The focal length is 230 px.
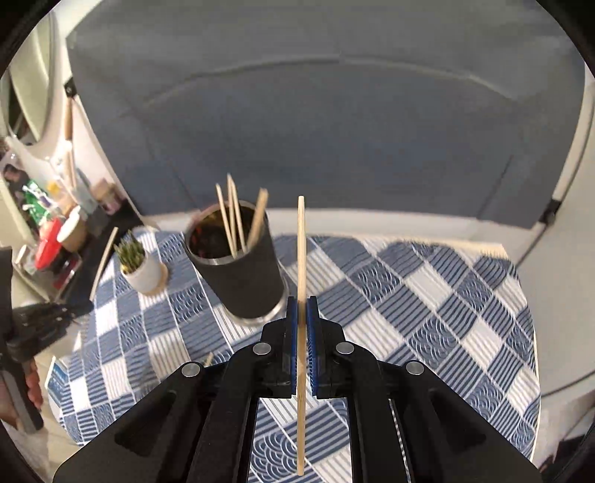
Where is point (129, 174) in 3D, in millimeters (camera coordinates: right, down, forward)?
(-427, -188, 453)

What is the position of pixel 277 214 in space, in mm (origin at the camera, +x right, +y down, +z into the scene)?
(-40, -73, 504)

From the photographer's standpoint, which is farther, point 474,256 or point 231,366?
point 474,256

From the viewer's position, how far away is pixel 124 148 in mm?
389

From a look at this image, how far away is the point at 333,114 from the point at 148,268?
16.49 inches

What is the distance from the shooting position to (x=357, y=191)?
428mm

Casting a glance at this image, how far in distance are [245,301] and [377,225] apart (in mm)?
318

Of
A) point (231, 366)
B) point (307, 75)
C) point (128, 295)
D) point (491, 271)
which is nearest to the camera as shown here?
point (231, 366)

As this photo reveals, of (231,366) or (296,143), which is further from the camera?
(296,143)

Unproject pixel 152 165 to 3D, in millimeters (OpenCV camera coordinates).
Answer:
(-330, -190, 427)

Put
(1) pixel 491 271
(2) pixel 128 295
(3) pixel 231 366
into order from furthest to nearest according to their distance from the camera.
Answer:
1. (2) pixel 128 295
2. (1) pixel 491 271
3. (3) pixel 231 366

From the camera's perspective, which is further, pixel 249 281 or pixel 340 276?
pixel 340 276

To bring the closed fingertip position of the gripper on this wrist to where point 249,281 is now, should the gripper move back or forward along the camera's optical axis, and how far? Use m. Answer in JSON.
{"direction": "forward", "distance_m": 0.140}

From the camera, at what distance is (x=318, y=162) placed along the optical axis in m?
0.390

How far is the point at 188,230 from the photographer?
265 mm

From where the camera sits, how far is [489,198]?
362 millimetres

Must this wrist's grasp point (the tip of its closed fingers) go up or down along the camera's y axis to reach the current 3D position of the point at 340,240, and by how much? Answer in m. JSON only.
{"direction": "up", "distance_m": 0.050}

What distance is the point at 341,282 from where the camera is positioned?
1.229 feet

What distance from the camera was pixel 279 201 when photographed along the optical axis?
477 millimetres

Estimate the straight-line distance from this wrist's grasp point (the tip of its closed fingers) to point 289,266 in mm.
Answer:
278

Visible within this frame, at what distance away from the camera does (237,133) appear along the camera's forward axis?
0.359 meters

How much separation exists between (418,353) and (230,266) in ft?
0.956

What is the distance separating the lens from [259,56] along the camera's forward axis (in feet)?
0.808

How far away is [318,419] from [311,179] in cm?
40.2

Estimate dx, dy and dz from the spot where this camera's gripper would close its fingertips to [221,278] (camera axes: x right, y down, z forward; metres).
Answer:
(-0.084, -0.002, 0.119)

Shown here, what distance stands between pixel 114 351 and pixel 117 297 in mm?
132

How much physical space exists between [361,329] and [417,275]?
0.142 meters
